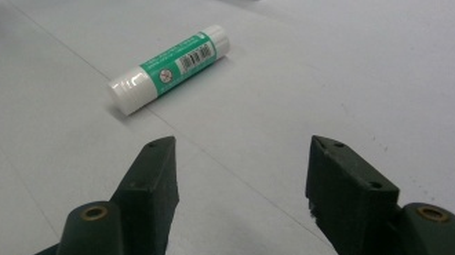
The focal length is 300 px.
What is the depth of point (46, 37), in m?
0.298
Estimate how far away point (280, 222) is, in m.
0.153
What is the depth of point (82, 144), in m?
0.201
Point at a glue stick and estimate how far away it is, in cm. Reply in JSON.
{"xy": [150, 79], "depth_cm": 20.3}
